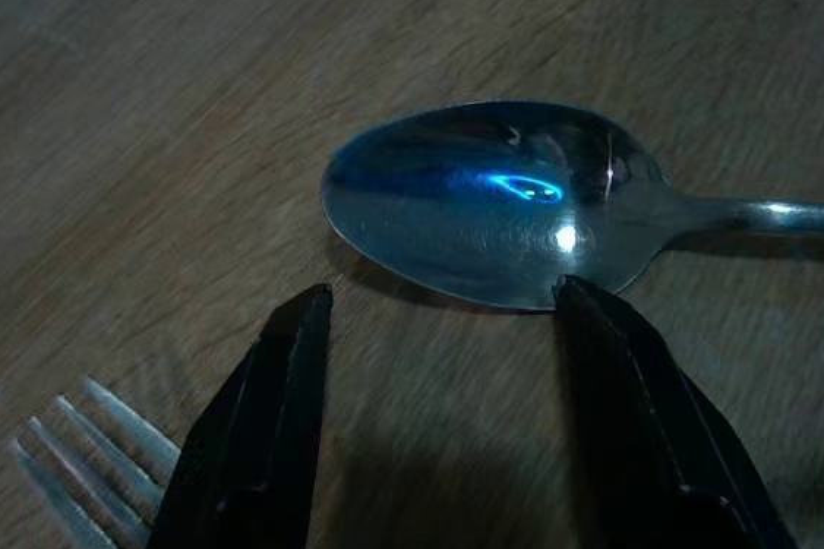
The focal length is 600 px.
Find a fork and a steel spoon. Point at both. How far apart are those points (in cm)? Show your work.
Fork: pixel (84, 463), depth ≈ 11.8 cm
Steel spoon: pixel (495, 204), depth ≈ 10.8 cm
Difference across the image ≈ 9.5 cm
Depth difference = 11.8 - 10.8 = 1.0 cm
Distance = sqrt(difference across the image^2 + depth difference^2) = sqrt(9.5^2 + 1.0^2) = 9.6 cm
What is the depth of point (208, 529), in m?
0.06
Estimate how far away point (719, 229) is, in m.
0.12
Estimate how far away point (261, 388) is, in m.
0.08
